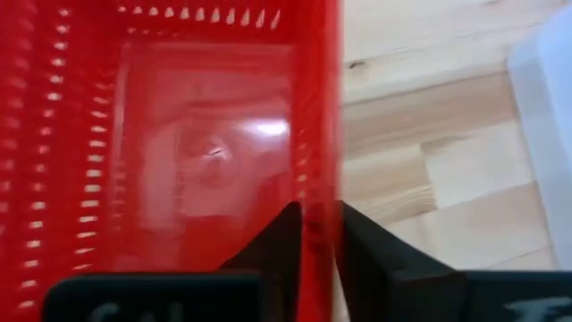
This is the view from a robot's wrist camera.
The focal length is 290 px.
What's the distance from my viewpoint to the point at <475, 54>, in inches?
About 8in from the camera.
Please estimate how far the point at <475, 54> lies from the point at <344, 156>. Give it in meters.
Roughly 0.12m in a straight line.
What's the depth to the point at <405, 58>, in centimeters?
It's 19cm away.
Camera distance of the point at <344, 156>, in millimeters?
Somewhere near 178mm.
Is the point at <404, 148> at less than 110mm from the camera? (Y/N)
N
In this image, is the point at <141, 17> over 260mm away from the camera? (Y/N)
N
